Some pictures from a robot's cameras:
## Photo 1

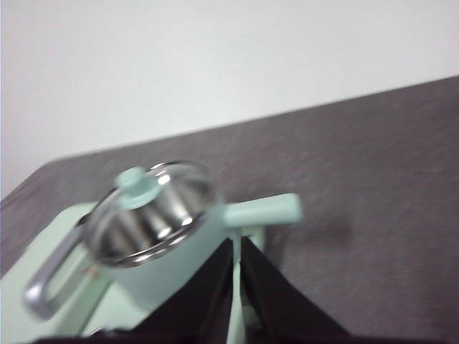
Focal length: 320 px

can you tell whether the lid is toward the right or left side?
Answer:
left
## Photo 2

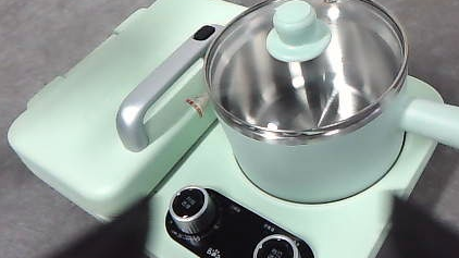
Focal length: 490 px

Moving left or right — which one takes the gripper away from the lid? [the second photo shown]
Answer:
left
